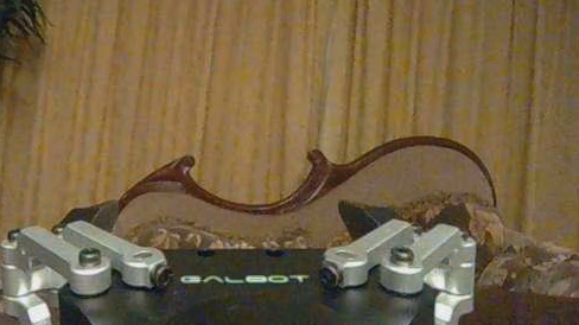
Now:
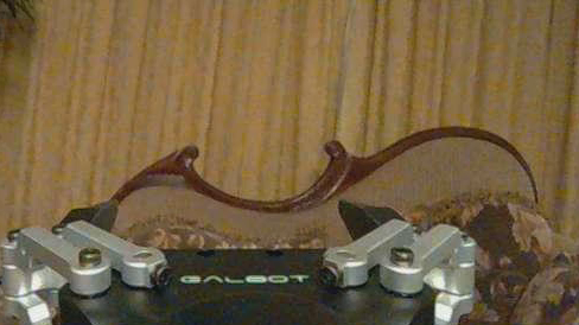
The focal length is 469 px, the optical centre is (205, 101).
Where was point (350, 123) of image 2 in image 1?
[331, 134]
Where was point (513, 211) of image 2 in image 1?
[470, 210]
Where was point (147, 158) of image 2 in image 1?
[147, 167]
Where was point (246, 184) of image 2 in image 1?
[237, 189]
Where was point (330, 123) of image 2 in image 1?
[313, 134]
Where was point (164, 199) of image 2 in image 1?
[164, 203]
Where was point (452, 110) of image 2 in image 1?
[423, 122]
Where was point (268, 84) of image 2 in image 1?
[257, 99]
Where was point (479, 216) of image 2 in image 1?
[441, 214]
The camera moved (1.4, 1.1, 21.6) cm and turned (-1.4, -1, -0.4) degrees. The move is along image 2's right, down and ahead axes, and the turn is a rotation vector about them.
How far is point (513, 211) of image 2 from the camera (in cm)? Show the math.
Match in image 1: (470, 210)
Lens distortion: small
With the camera's turn undone = (470, 210) rotated by (1.4, 1, 0.4) degrees = (479, 201)
Parallax in x = 479 - 513 = -34 px
Pixels from centre = 479 - 205 = 274 px
Depth = (focal length * move right - pixels from centre * move ahead) / parallax = (469 * 1.4 - 274 * 21.6) / (-34) = (656.6 - 5918.4) / (-34) = -5261.8 / (-34) = 154.8 cm
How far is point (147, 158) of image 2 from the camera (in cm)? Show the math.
Match in image 1: (147, 167)
Lens distortion: small
With the camera's turn undone = (147, 167) rotated by (1.4, 1, 0.4) degrees = (155, 155)
Parallax in x = 155 - 147 = 8 px, too small to triangulate
Estimated depth ≈ 232.0 cm
